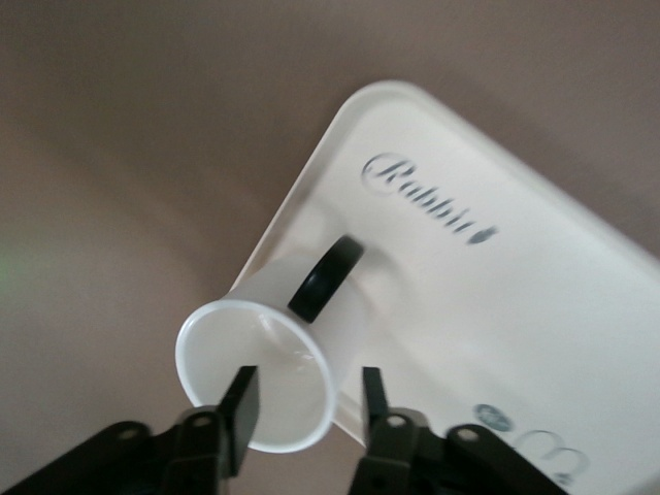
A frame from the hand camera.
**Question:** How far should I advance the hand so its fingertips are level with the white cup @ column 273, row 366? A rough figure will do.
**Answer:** 4 inches.

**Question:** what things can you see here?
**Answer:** a mug, a tray, gripper fingers and a brownish surface

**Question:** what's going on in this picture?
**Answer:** a white mug with a black handle sits on the corner of a white tray with writing on it, with black gripper fingers reaching in from the bottom.

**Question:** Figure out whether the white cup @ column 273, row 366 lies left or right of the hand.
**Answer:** Left.

